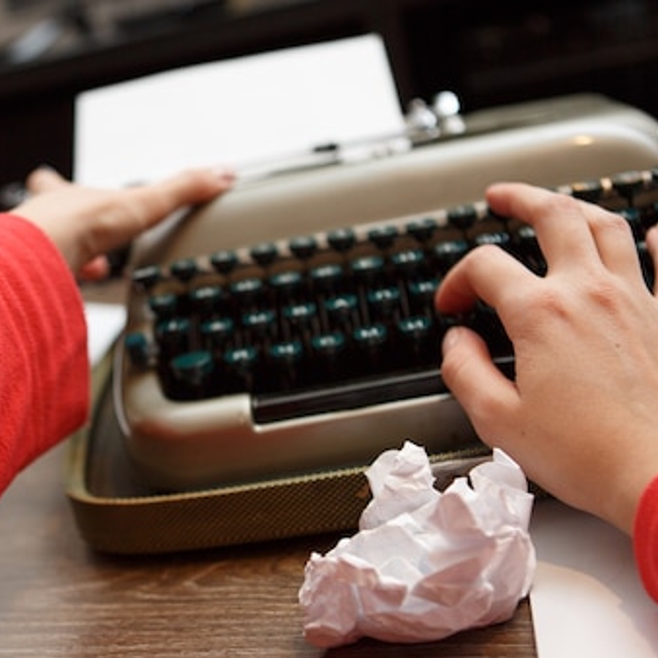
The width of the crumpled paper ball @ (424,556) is 73 millimetres.
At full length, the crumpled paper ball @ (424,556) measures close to 103 millimetres.
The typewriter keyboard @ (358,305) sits 787 millimetres from the camera.
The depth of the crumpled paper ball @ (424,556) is 637 millimetres.
